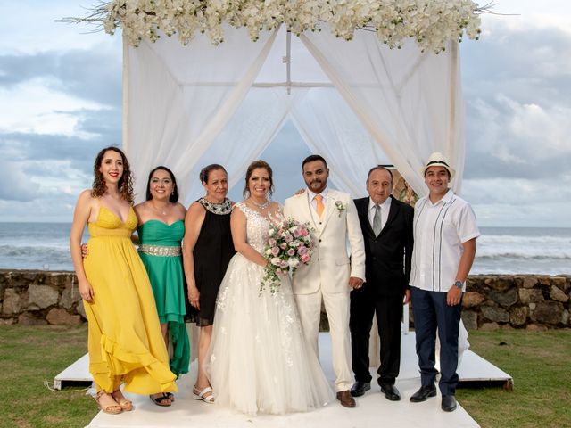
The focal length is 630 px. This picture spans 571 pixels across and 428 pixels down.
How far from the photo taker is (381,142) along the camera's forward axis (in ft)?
16.6

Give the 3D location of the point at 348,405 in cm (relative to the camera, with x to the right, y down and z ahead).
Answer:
(45, 136, 449)

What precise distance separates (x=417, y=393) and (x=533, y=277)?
401 cm

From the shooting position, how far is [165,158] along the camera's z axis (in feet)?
16.4

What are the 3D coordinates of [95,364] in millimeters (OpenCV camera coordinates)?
(-1312, 1035, 4363)

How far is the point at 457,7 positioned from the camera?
192 inches

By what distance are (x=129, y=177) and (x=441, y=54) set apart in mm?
2670

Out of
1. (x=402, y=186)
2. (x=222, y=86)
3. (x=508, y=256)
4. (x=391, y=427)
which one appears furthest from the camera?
(x=508, y=256)

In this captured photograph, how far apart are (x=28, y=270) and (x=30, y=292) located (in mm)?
334

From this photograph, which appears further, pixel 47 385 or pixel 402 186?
pixel 402 186

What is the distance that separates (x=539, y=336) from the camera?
7746 mm

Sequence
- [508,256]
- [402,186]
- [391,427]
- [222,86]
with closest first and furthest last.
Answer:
[391,427]
[222,86]
[402,186]
[508,256]

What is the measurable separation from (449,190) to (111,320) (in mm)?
2513

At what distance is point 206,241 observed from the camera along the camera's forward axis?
456 cm

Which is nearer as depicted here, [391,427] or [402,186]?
[391,427]

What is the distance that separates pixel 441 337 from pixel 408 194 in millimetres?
2732

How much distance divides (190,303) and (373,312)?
1.37m

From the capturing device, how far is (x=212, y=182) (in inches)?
179

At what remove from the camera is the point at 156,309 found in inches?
174

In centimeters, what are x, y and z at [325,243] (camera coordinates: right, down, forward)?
(28, 21, 446)

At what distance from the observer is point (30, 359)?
21.5 ft

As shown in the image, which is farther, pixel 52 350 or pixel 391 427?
pixel 52 350

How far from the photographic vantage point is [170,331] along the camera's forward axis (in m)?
4.75
